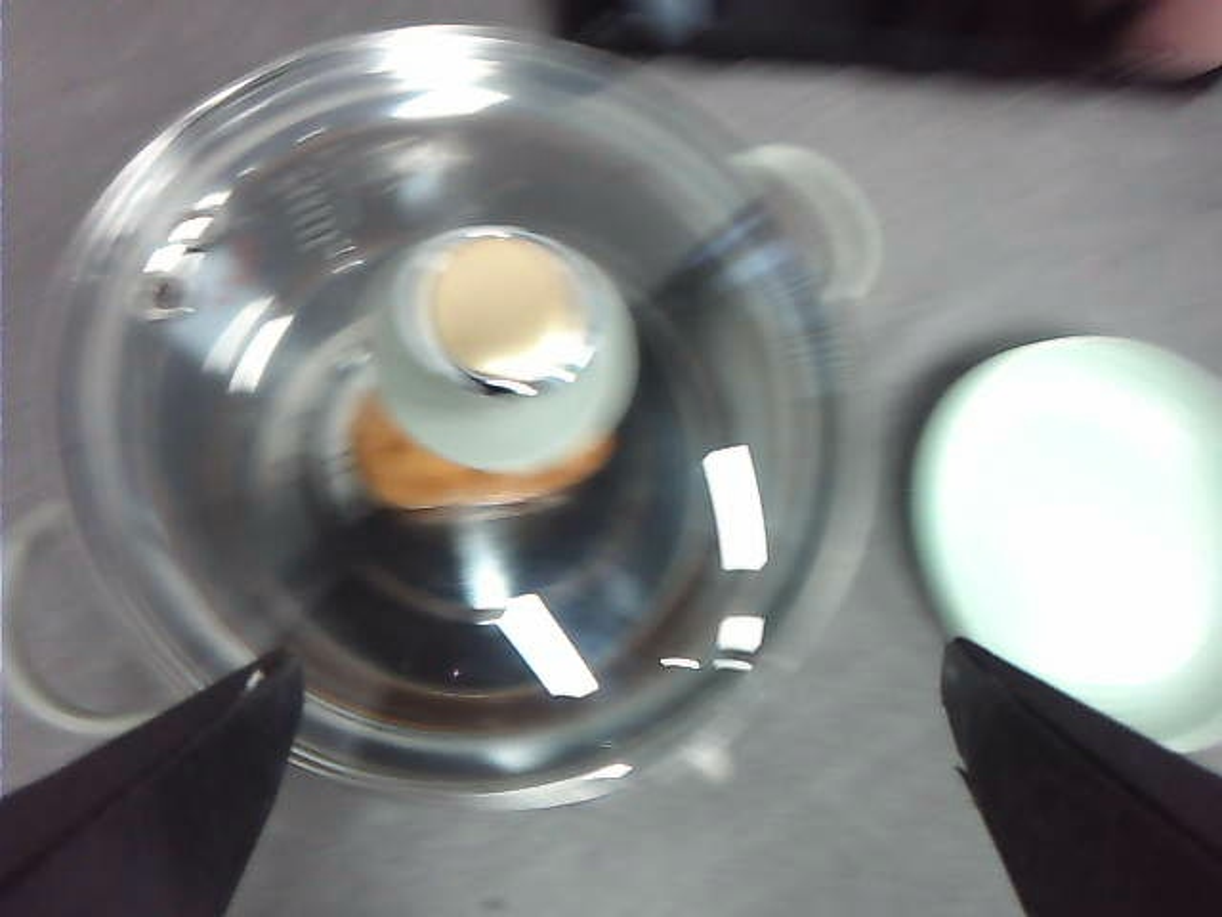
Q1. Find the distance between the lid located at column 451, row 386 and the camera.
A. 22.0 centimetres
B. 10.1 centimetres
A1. A.

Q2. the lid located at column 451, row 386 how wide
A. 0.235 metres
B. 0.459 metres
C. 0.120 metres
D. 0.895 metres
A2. A.

